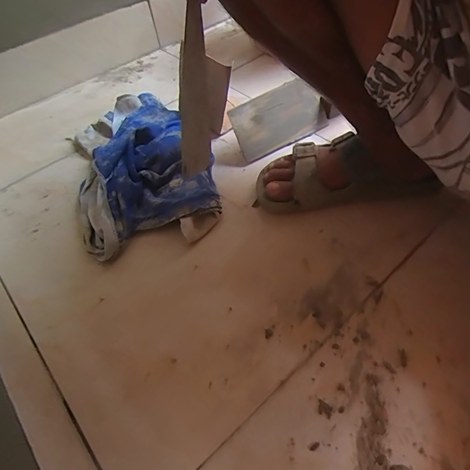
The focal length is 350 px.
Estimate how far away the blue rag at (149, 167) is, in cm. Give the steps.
Opposite edges: (119, 96), (118, 254)
True span ≈ 24.4 cm
Apparent span = √((119 - 118)² + (254 - 96)²) = 158 px
Depth = focal length · true span / apparent span = 350 · 24.4 / 158 = 54.1 cm
